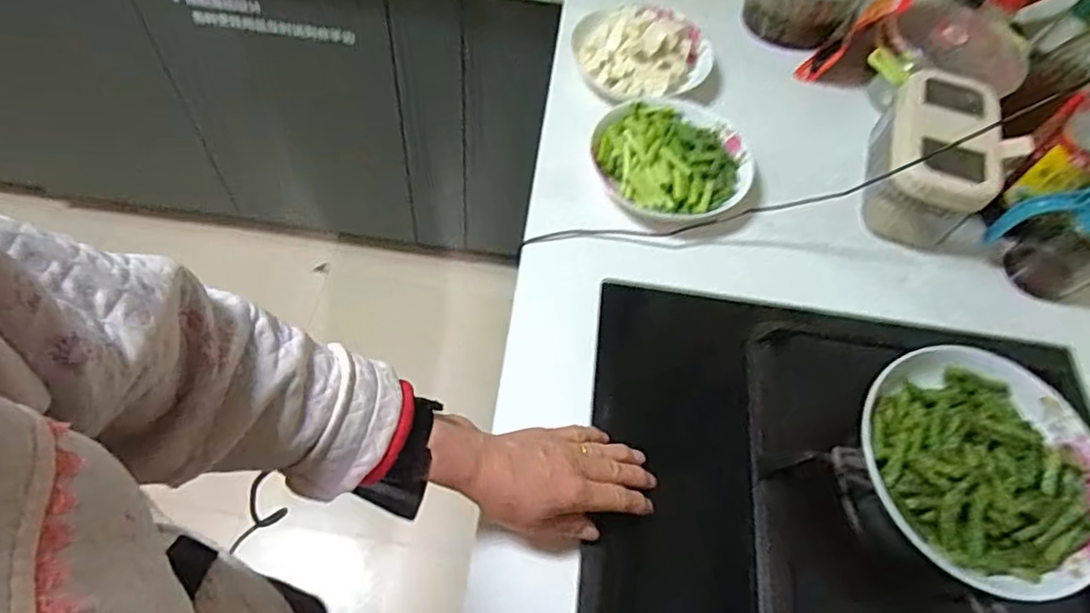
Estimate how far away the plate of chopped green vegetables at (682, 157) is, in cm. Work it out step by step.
Edges: (592, 164), (753, 164)
Physical size ≈ 18.2 cm
Apparent size = 753 - 592 = 161 px
Focal length ≈ 620 px
Depth = focal length × physical size / apparent size = 620 × 18.2 / 161 = 70.1 cm
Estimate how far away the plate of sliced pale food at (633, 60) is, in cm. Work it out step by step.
Edges: (573, 54), (712, 54)
Physical size ≈ 17.5 cm
Apparent size = 712 - 573 = 139 px
Depth = focal length × physical size / apparent size = 620 × 17.5 / 139 = 78.1 cm
